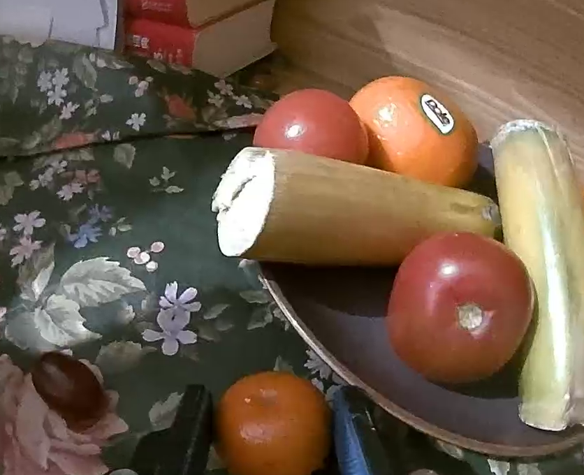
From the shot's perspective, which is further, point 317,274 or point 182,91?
point 182,91

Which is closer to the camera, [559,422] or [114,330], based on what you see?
[559,422]

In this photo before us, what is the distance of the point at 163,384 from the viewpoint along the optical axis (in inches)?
5.21

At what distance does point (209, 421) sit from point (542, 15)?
29.3 cm

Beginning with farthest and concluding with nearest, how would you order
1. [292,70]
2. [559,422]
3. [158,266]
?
[292,70]
[158,266]
[559,422]

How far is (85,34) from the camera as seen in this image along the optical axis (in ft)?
0.82

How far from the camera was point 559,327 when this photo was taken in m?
0.12

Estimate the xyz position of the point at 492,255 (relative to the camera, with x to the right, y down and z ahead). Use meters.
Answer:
(0.060, 0.004, 0.119)

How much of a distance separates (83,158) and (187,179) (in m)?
0.06

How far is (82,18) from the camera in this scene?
0.24 meters

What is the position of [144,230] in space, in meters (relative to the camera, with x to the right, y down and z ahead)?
(-0.063, -0.004, 0.176)

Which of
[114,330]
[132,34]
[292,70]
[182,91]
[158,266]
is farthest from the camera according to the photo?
[292,70]

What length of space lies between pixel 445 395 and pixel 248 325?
0.242 feet

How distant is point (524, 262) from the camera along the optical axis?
135 millimetres

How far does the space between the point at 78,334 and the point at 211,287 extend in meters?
0.05

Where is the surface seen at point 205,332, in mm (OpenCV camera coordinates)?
(-31, 33, 149)

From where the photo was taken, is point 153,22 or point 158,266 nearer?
point 158,266

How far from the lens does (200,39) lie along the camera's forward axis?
0.25 m

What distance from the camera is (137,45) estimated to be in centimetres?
26.7

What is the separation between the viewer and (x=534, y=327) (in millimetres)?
124

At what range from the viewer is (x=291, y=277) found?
0.15 m

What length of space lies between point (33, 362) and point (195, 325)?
6.2 cm

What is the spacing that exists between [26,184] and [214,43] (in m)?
0.15
